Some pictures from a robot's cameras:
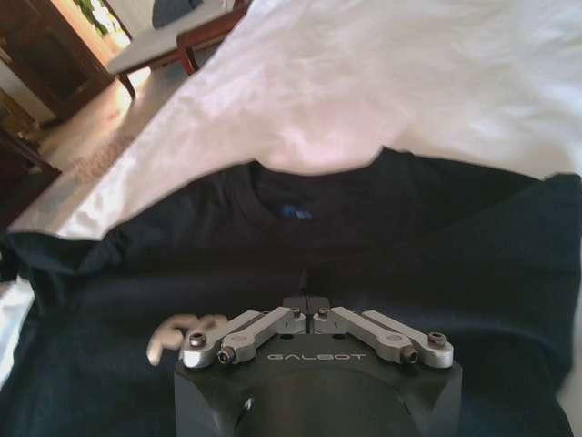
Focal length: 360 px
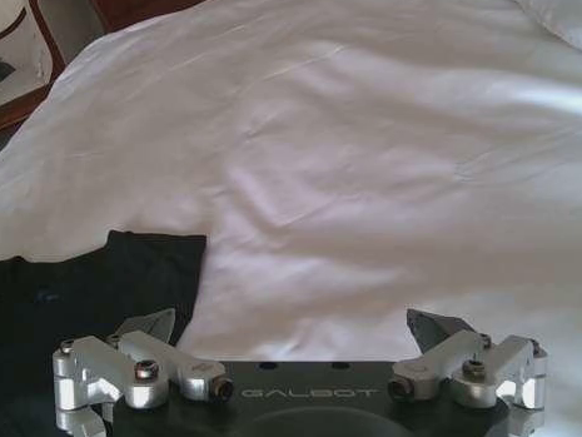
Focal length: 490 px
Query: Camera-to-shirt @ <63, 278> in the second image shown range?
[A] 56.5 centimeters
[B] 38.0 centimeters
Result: A
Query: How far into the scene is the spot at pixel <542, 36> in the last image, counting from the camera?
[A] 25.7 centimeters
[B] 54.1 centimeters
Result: B
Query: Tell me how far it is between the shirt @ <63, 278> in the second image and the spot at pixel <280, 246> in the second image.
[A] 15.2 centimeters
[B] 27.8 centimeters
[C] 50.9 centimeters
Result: B
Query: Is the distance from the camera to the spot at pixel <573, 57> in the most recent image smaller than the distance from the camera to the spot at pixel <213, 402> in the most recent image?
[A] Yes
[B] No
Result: B
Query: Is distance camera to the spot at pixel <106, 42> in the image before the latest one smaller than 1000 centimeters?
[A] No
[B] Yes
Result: B
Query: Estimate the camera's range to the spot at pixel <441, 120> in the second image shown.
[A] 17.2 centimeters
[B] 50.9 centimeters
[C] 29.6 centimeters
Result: B
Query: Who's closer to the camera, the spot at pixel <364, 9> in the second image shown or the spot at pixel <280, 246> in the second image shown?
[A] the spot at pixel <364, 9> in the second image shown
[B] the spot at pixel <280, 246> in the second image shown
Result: B
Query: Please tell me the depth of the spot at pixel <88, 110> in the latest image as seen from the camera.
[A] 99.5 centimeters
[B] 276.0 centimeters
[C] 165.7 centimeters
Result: A
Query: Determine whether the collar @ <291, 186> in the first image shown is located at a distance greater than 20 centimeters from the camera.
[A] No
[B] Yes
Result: B
